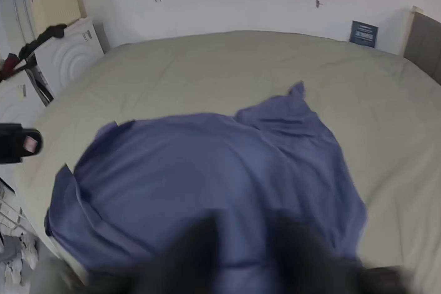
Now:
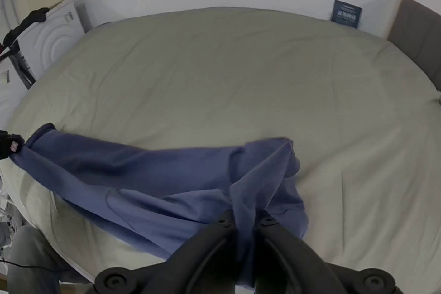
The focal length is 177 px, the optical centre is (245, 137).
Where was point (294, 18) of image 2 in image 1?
[318, 42]
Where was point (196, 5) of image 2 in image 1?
[218, 29]
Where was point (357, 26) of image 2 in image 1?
[375, 45]
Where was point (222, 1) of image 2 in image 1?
[244, 25]
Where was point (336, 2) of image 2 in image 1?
[353, 23]
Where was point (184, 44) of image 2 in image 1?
[219, 70]
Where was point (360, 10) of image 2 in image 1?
[376, 29]
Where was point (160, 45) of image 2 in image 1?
[192, 70]
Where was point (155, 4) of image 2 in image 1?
[176, 27]
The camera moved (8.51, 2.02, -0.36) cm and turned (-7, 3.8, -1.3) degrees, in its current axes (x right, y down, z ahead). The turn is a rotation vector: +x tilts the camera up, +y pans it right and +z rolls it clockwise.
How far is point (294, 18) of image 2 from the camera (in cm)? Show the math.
In image 1: (318, 42)
Lens distortion: too large to triangulate
Estimated depth ≈ 69.3 cm
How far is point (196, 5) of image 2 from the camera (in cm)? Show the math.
In image 1: (218, 29)
Lens distortion: too large to triangulate
Estimated depth ≈ 84.2 cm
